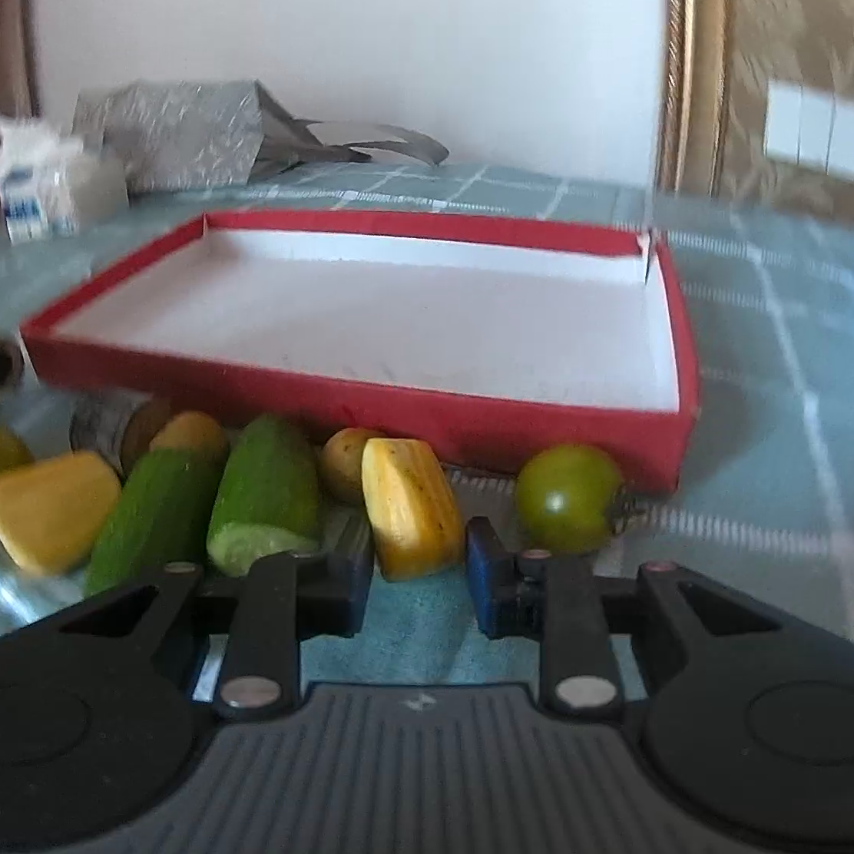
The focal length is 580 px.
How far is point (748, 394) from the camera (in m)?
0.245
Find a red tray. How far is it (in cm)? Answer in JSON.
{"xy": [359, 394], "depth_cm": 19.5}
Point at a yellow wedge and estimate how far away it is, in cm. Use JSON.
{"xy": [52, 509], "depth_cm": 16.6}
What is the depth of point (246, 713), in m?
0.053
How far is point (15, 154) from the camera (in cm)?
48.8
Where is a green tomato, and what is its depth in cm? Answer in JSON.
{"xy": [570, 498], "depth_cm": 16.2}
